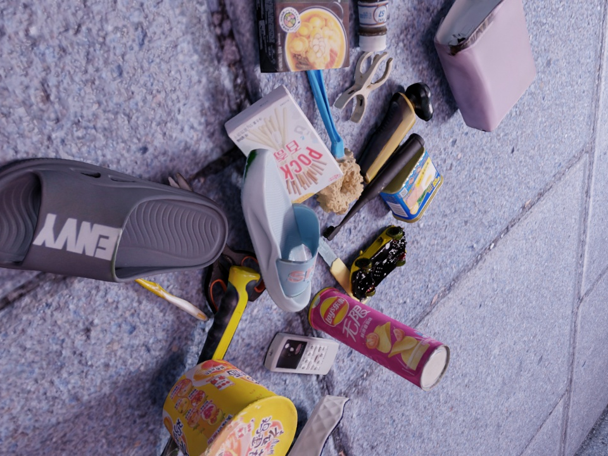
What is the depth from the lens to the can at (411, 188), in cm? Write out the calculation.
Edges: (435, 165), (392, 213)
Actual size parallel to the image plane: about 10.2 cm
Size in pixels = sqrt((435 - 392)^2 + (213 - 165)^2) = 64 px
Focal length: about 580 px
Depth = focal length * actual size / size in pixels = 580 * 10.2 / 64 = 92.4 cm
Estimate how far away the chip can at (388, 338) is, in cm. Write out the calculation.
Edges: (312, 298), (444, 372)
Actual size parallel to the image plane: about 22.1 cm
Size in pixels = sqrt((444 - 312)^2 + (372 - 298)^2) = 151 px
Depth = focal length * actual size / size in pixels = 580 * 22.1 / 151 = 84.9 cm
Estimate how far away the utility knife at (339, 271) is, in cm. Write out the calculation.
Edges: (317, 249), (356, 298)
Actual size parallel to the image plane: about 9.9 cm
Size in pixels = sqrt((356 - 317)^2 + (298 - 249)^2) = 63 px
Depth = focal length * actual size / size in pixels = 580 * 9.9 / 63 = 91.1 cm
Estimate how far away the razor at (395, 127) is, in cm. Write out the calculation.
Edges: (429, 89), (358, 163)
Actual size parallel to the image plane: about 15.3 cm
Size in pixels = sqrt((429 - 358)^2 + (163 - 89)^2) = 103 px
Depth = focal length * actual size / size in pixels = 580 * 15.3 / 103 = 86.2 cm
